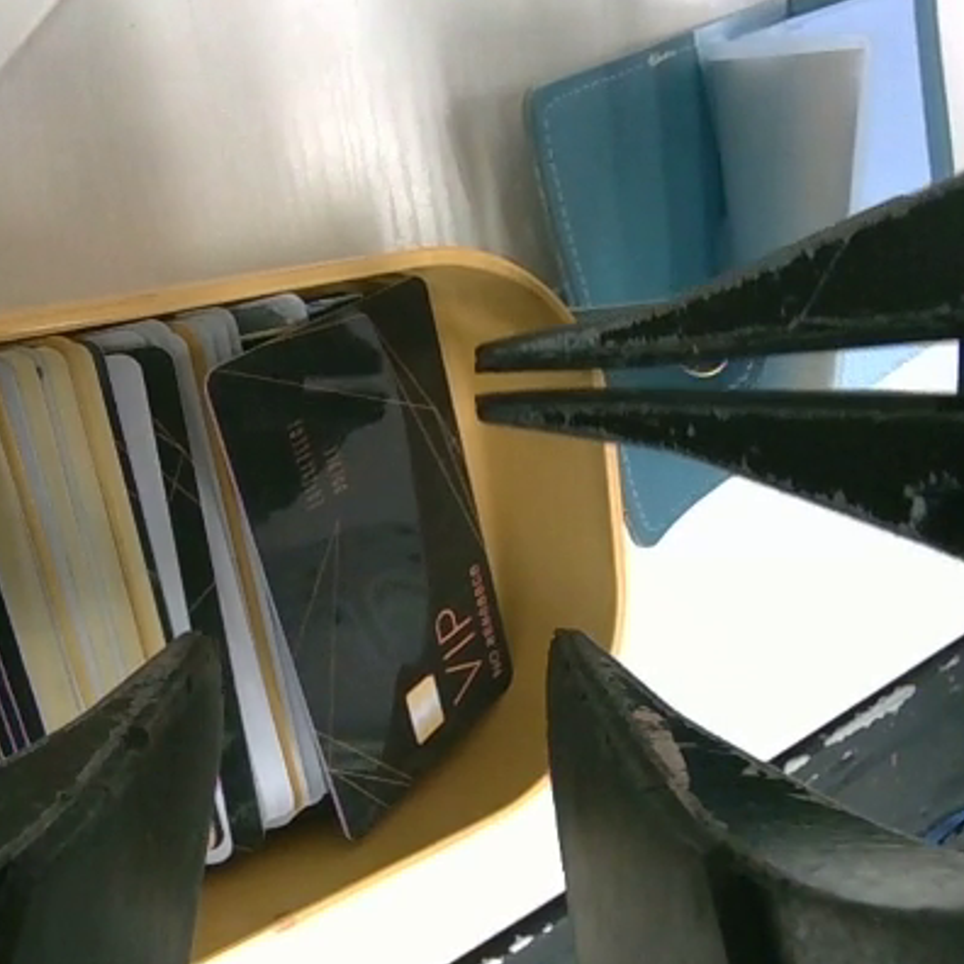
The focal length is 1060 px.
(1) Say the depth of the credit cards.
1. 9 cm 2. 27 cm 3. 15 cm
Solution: 3
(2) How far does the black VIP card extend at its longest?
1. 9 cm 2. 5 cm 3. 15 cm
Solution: 1
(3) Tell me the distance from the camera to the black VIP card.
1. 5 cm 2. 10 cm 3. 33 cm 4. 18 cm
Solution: 4
